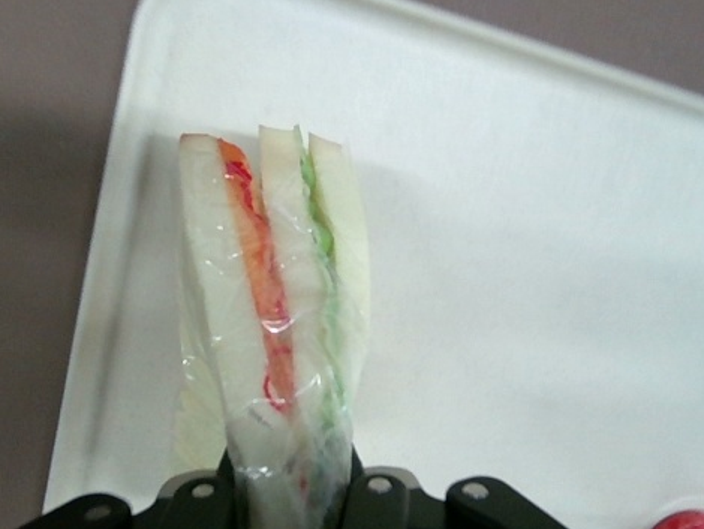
Q: What margin of depth does point [90, 35] have over the sandwich at [276, 330]?
A: Approx. 7.1 cm.
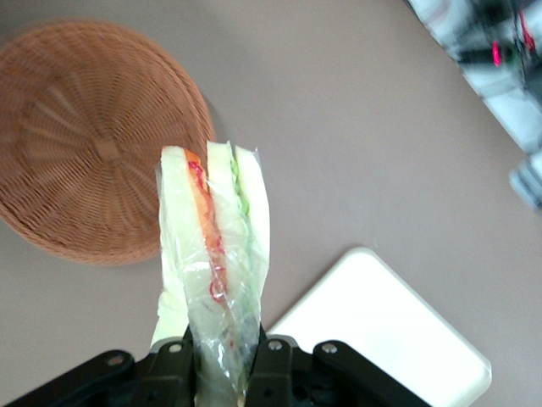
Q: What margin of depth does the tray at [398, 340] have over the basket at [94, 144]?
A: Approx. 12.3 cm.
